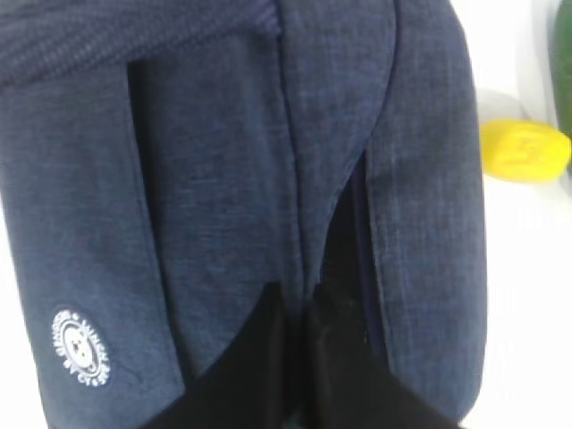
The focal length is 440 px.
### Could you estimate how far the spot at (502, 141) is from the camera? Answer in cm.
That's 25.2 cm.

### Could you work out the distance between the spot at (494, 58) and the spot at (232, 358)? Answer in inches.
The distance is about 9.7 in.

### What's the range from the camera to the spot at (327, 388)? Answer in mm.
Maybe 72 mm.

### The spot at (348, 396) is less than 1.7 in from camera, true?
no

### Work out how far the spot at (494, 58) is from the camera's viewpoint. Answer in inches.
It's about 10.1 in away.

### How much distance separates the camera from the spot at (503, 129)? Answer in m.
Close to 0.252 m.

